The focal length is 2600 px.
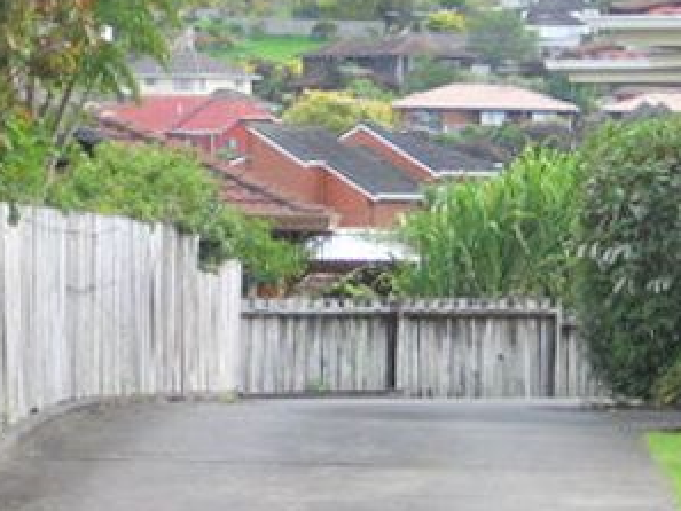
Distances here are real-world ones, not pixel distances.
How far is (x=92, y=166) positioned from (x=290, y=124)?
41219mm

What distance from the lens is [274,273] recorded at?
1562 inches

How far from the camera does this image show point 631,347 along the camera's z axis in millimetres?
21109

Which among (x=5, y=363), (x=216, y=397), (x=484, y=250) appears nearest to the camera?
(x=5, y=363)

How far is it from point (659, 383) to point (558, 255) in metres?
14.7

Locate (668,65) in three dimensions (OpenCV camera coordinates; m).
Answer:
(3.07, -1.78, 24.26)

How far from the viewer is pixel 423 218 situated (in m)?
38.2

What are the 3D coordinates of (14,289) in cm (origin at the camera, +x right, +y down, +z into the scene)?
(-210, 22, 1679)

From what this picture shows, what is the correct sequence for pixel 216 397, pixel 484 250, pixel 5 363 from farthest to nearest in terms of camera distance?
1. pixel 484 250
2. pixel 216 397
3. pixel 5 363

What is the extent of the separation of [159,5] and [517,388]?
34.6 feet

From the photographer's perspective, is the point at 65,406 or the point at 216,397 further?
the point at 216,397

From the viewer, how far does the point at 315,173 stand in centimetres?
6497

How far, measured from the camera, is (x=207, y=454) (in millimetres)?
16531

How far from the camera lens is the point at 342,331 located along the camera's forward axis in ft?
106

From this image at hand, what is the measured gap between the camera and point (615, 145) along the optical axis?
70.5ft

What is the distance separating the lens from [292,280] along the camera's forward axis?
4360 centimetres

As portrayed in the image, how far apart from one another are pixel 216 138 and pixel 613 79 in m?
44.5

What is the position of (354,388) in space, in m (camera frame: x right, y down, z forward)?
(0.17, 1.65, 32.21)

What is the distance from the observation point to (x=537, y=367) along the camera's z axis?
31.2m

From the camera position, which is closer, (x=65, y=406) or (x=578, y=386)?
(x=65, y=406)

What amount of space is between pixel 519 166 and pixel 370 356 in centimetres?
666

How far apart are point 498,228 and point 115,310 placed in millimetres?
15129
